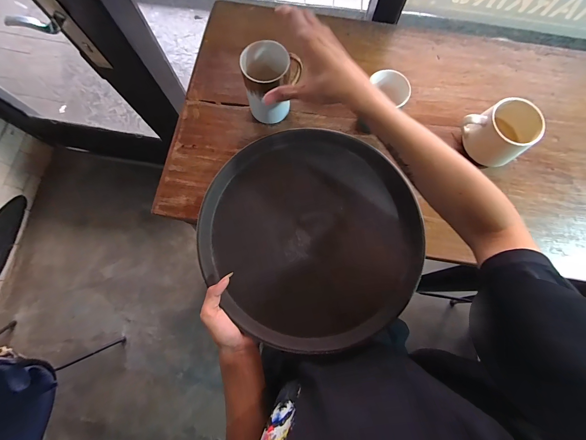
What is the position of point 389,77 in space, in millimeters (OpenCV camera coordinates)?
(142, -212, 394)

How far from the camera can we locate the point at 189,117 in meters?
0.460

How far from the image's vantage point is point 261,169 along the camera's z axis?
0.433 meters

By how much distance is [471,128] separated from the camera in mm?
419

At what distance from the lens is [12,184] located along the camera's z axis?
4.207 feet

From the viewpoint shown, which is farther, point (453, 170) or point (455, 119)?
point (455, 119)

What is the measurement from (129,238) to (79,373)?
2.248 ft

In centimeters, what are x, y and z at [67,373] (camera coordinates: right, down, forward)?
(-105.7, 72.0, 124.6)

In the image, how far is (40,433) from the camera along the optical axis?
888 millimetres

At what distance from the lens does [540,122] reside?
1.266ft

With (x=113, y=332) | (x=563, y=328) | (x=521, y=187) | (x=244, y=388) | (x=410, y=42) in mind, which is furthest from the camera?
(x=113, y=332)

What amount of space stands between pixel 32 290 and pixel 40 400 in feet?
2.273

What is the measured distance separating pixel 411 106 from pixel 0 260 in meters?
1.845

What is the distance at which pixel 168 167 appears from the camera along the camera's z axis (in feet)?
1.446

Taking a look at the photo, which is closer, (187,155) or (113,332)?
(187,155)

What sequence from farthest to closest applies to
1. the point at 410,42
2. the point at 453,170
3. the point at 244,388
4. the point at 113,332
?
the point at 113,332 > the point at 410,42 > the point at 244,388 > the point at 453,170

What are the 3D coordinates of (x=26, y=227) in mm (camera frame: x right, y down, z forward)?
(-1372, 40, 1373)

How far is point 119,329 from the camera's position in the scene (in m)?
1.324

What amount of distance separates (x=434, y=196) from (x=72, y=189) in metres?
1.821

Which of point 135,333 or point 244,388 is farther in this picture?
point 135,333

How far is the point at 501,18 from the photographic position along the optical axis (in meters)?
0.567

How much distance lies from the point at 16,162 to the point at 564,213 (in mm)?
1985

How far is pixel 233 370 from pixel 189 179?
29.3 cm
